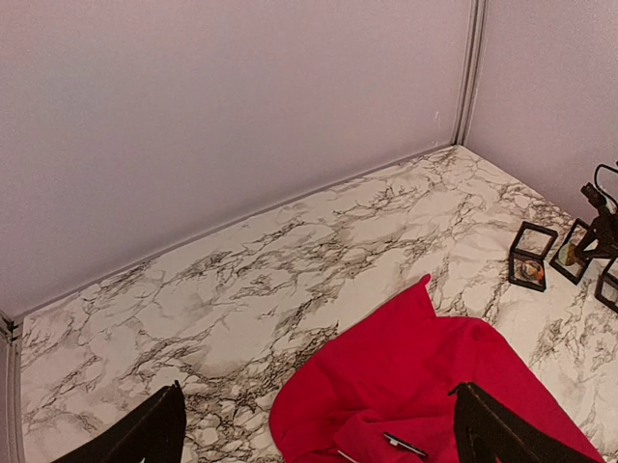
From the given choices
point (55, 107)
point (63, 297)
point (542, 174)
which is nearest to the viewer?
point (55, 107)

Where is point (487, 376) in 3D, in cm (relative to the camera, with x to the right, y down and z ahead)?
(21.8, 17.6, 35.0)

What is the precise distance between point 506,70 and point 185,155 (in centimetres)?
75.1

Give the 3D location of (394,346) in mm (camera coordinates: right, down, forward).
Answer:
(101, 139, 393)

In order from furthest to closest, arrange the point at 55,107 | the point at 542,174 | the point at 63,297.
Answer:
the point at 542,174 → the point at 63,297 → the point at 55,107

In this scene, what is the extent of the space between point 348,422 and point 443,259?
0.332 metres

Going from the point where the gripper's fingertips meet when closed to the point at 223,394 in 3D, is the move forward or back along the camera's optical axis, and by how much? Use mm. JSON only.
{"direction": "forward", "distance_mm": 268}

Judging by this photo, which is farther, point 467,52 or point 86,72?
point 467,52

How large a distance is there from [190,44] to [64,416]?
1.858 feet

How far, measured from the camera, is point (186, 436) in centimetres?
31.8

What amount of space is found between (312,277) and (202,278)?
0.178 m

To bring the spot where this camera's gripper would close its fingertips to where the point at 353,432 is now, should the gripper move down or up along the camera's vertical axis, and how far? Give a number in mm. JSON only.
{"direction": "down", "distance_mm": 120}

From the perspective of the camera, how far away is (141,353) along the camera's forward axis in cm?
40.0

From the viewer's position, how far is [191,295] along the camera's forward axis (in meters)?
0.476

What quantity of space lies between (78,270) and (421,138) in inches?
32.55

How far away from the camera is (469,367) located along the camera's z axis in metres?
0.345

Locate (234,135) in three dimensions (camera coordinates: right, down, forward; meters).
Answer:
(-0.139, -0.175, 0.529)

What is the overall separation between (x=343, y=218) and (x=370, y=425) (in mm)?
401

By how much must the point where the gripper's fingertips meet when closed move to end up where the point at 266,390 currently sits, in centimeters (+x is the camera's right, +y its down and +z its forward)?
(-6.0, 13.3, 27.3)

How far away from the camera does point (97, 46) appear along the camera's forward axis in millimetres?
327

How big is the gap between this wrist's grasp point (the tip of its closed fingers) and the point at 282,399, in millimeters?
284

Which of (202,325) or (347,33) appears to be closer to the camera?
(202,325)

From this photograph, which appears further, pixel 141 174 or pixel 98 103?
pixel 141 174

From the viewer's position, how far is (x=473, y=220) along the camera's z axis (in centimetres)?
58.4

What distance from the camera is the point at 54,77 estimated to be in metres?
0.315

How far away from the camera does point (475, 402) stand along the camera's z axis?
3.07 inches

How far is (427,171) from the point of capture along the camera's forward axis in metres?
0.716
